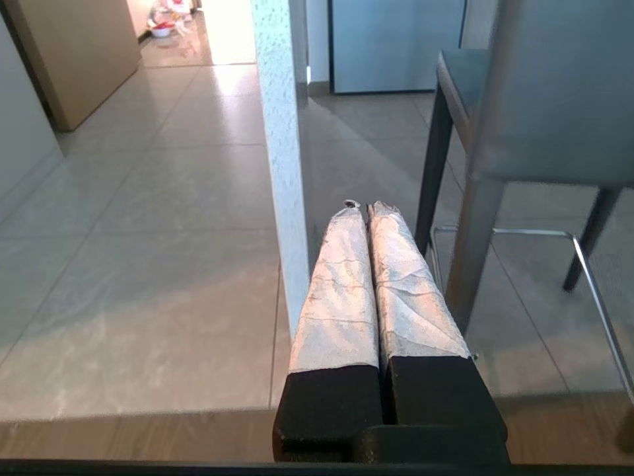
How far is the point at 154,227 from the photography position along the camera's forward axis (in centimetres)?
136.0

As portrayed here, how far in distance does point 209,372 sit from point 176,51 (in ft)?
8.825

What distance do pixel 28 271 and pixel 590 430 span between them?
1.425 metres

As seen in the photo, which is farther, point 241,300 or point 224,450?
point 241,300

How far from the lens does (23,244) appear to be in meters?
1.311

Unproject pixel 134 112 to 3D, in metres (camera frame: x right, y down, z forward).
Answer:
(-0.902, -0.620, 2.138)

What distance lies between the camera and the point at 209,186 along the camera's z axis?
1.548m

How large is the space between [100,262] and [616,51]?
4.114 feet

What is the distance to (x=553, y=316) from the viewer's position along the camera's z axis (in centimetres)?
100.6

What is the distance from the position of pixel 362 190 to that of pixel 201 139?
0.797m

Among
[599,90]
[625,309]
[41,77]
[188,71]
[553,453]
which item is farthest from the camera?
[188,71]

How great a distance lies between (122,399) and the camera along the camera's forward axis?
879 mm

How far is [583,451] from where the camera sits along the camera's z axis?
29.58 inches

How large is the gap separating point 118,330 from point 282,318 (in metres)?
0.392

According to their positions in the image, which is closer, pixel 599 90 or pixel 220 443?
pixel 599 90

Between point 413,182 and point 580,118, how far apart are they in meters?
1.114

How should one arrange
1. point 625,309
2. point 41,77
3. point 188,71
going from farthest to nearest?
point 188,71, point 41,77, point 625,309

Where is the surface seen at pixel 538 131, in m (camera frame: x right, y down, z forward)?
(0.232, -0.111, 0.439)

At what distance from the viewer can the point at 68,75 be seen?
6.433 ft

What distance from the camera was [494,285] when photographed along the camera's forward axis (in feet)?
3.592

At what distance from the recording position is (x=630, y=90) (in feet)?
1.314

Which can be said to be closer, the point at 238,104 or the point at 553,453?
the point at 553,453

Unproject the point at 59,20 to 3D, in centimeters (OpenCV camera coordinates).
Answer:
(-113.6, -96.0, 190.5)
